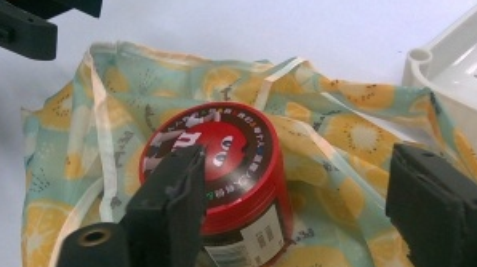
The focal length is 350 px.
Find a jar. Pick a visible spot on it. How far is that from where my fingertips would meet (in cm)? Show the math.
Where the fingertips would meet: pixel (295, 170), depth ≈ 11.2 cm
Jar: pixel (226, 191), depth ≈ 14.1 cm
Ahead = object depth − fingertip depth = 14.1 − 11.2 = 2.9 cm
Right of the fingertips ≈ -2.6 cm
Down from the fingertips ≈ 1.0 cm
Total distance = √(ahead² + right² + down²) = √(2.9² + (-2.6)² + 1.0²) = 4.0 cm
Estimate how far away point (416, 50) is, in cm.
23.3
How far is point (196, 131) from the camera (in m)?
0.162
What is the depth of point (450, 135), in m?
0.186
